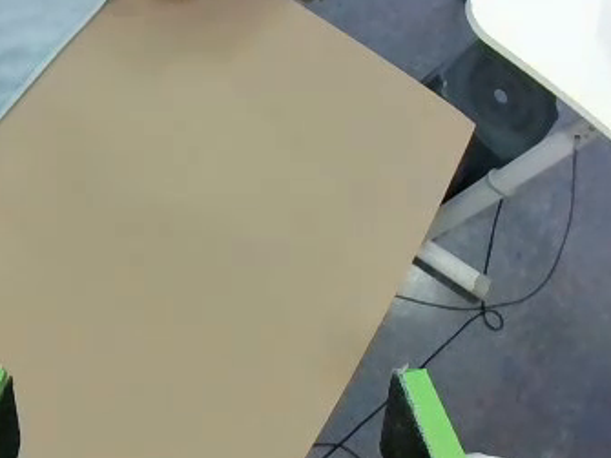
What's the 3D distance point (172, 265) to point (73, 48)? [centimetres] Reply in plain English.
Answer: Straight-line distance, point (172, 265) to point (73, 48): 25.9 centimetres.
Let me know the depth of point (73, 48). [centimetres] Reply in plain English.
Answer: In this image, the depth of point (73, 48) is roughly 65.8 centimetres.
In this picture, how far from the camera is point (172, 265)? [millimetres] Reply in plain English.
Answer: From where the picture was taken, point (172, 265) is about 628 millimetres away.
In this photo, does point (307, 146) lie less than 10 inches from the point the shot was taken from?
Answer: no
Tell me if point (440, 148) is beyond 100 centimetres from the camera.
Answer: no
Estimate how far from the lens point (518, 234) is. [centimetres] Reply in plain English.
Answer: The range from the camera to point (518, 234) is 183.2 centimetres.
